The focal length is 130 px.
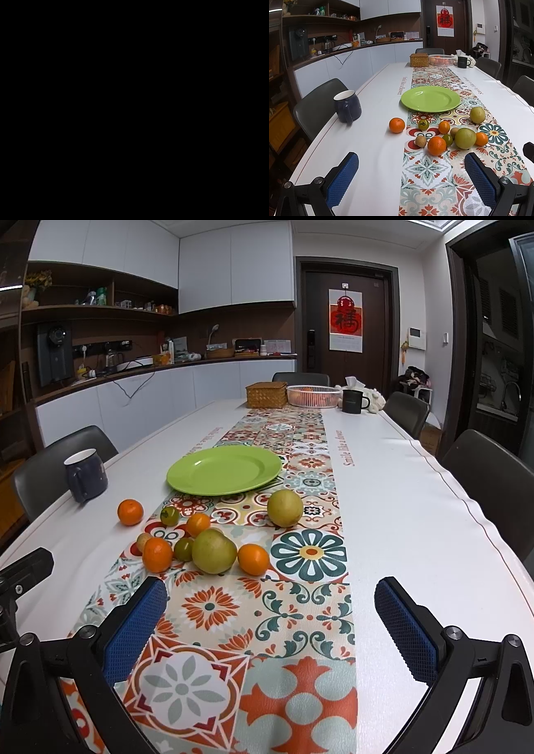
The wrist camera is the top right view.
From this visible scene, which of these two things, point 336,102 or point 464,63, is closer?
point 336,102

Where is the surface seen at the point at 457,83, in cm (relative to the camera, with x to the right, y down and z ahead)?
(29.5, -13.3, 63.3)

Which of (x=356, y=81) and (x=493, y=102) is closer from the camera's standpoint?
(x=493, y=102)

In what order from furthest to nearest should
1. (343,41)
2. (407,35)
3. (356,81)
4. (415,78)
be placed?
(407,35) → (343,41) → (356,81) → (415,78)

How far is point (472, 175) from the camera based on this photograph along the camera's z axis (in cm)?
8.3

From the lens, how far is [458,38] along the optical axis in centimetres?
212.1

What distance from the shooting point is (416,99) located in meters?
0.483

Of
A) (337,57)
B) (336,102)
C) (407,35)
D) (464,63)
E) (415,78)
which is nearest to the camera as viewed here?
(336,102)

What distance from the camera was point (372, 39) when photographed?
2.160 m

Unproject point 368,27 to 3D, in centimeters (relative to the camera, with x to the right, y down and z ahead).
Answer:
(-64.4, -151.6, 204.5)

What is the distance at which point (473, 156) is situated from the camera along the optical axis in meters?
0.089

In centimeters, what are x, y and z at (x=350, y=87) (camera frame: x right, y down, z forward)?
(-60.8, -24.8, 145.0)

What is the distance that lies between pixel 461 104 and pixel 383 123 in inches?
11.15

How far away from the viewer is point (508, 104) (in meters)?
0.408

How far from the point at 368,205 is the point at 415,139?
0.175m

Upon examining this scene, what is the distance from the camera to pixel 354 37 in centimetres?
165.3

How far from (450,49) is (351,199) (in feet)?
8.849

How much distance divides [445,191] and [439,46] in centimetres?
257.9

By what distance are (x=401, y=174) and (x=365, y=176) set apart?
0.074 meters

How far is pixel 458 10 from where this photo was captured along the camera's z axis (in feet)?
5.968

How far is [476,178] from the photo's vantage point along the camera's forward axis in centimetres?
7.6

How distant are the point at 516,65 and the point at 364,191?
8.193 ft

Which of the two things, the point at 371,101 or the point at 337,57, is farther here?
the point at 337,57
